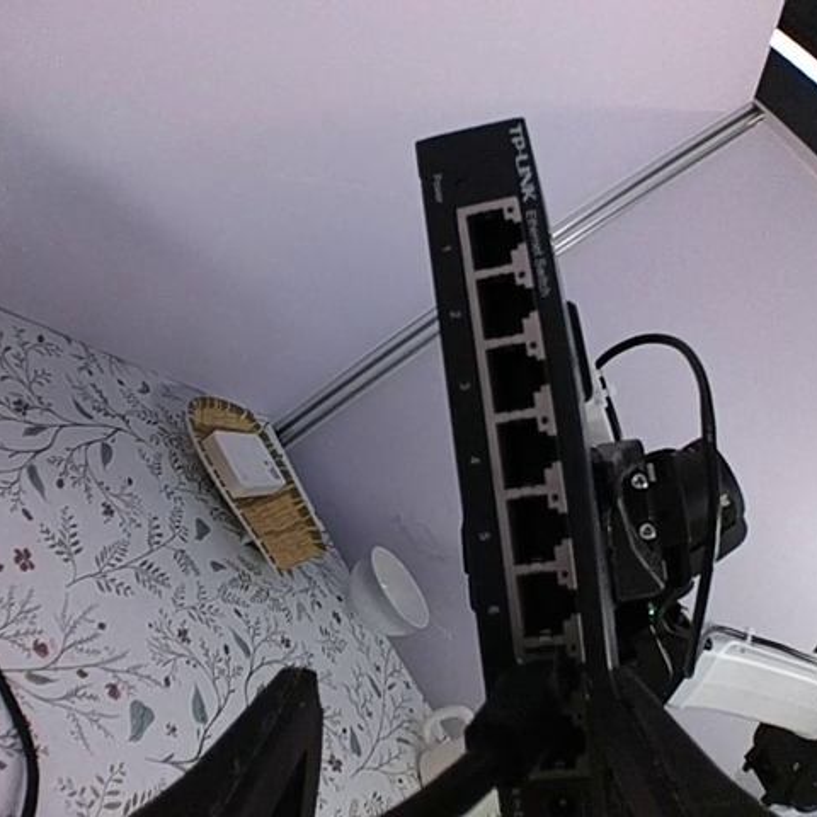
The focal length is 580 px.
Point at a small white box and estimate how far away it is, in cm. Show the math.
Pixel: (244, 463)
Edge pixels: (226, 431), (260, 494)
Apparent size = √((260 - 226)² + (494 - 431)²) = 72 px
True size ≈ 7.6 cm
Depth = focal length · true size / apparent size = 580 · 7.6 / 72 = 61.2 cm
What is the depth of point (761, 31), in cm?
62.6
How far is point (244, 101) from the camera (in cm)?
38.5
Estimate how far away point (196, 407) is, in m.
0.571
